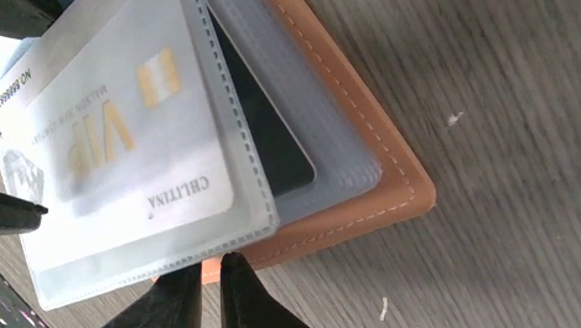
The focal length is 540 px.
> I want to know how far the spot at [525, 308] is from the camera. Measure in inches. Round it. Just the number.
5
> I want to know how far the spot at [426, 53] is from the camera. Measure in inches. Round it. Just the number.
4
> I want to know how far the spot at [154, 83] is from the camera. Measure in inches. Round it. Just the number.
4
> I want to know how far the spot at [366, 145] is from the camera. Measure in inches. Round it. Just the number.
4
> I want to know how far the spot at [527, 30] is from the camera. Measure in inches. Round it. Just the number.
4
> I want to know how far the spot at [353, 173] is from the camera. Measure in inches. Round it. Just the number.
4
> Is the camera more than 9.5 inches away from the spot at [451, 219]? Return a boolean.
False
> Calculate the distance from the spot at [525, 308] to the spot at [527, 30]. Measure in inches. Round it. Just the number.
3
